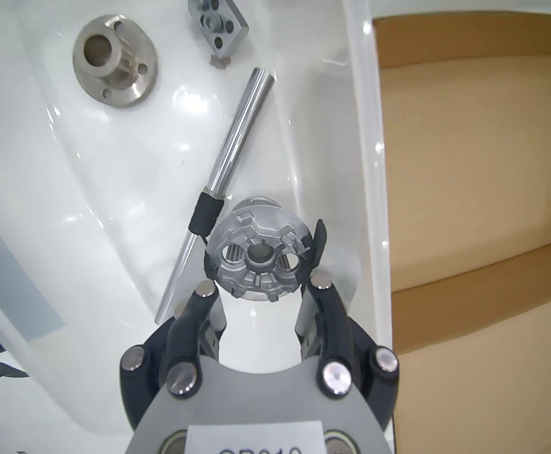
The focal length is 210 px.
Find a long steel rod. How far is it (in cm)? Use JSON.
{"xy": [234, 142], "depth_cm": 15.2}
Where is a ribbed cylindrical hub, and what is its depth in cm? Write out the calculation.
Position in the image: (254, 241)
Opposite edges: (220, 222), (301, 283)
Size in the image = sqrt((301 - 220)^2 + (283 - 222)^2) = 101 px
True size ≈ 5.4 cm
Depth = focal length * true size / size in the image = 210 * 5.4 / 101 = 11.2 cm
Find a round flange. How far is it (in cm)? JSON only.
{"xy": [114, 71], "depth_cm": 12.1}
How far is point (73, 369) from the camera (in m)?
0.22
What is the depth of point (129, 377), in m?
0.06
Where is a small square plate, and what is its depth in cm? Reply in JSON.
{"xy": [217, 21], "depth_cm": 11.6}
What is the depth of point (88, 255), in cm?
17.8
